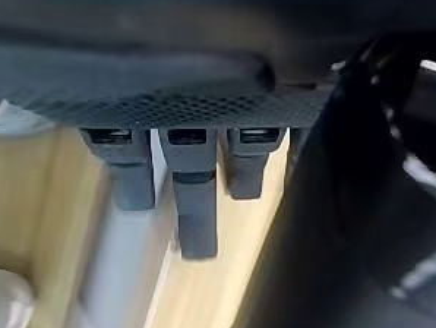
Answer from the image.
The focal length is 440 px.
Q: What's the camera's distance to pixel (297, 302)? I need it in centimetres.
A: 5.9cm
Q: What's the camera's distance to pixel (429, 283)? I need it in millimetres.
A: 49mm
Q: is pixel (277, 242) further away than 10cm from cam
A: no
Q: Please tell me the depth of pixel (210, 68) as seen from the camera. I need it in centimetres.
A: 6.5cm
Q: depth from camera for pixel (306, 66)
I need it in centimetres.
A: 6.5cm
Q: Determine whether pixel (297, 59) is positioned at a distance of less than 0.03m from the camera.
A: no
